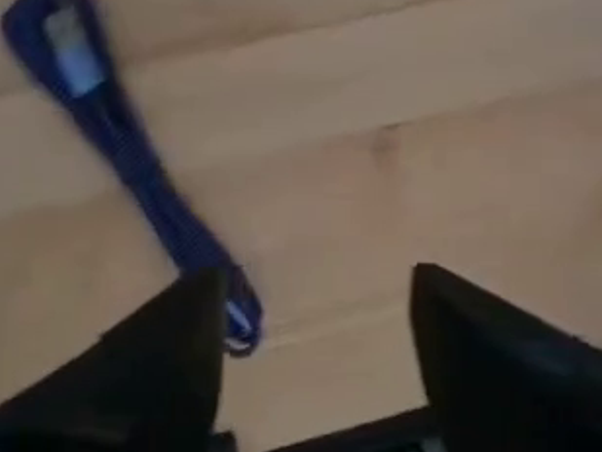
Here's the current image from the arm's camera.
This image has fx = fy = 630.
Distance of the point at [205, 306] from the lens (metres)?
Its depth is about 0.087 m.
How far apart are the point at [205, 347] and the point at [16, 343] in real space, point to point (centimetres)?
Roughly 21.8 cm in a straight line.
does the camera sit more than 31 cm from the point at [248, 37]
no
